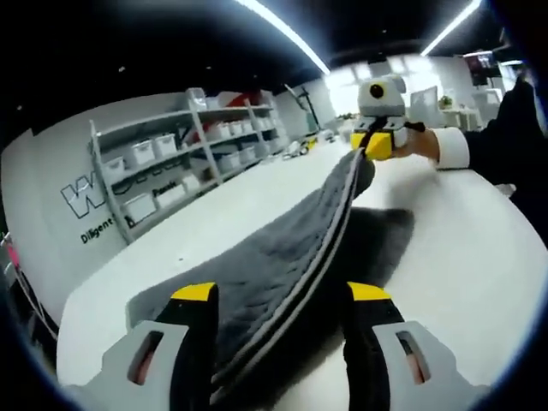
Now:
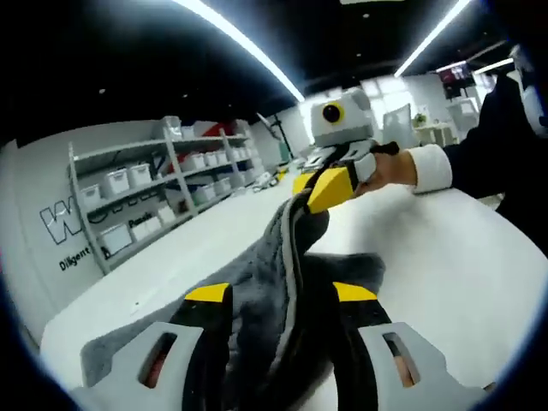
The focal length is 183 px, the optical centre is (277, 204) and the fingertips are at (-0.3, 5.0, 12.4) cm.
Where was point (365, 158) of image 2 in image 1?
[400, 130]
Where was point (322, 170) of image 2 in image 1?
[371, 133]
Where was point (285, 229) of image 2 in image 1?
[353, 169]
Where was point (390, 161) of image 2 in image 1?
[418, 136]
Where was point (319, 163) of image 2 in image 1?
[366, 128]
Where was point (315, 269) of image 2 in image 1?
[359, 221]
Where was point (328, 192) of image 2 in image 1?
[378, 148]
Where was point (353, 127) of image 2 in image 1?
[391, 104]
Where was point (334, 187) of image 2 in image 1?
[382, 146]
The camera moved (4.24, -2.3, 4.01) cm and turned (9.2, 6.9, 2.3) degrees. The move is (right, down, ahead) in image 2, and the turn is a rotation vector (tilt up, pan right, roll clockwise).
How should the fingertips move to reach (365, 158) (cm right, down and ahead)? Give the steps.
Match in image 1: (400, 130)
Lens distortion: too large to triangulate
Depth ≈ 15.9 cm
Right of the camera ≈ 8.6 cm
Down from the camera ≈ -4.5 cm
Offset = (right, down, depth) − fingertips = (8.6, -4.5, 15.9) − (-0.3, 5.0, 12.4) = (8.9, -9.5, 3.5) cm
Between the fingers? no
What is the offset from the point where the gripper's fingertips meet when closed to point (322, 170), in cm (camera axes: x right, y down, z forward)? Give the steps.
Match in image 1: (371, 133)
Lens distortion: too large to triangulate
Depth ≈ 18.2 cm
Right of the camera ≈ 4.7 cm
Down from the camera ≈ -3.5 cm
Offset = (right, down, depth) − fingertips = (4.7, -3.5, 18.2) − (-0.3, 5.0, 12.4) = (5.0, -8.5, 5.8) cm
Between the fingers? no
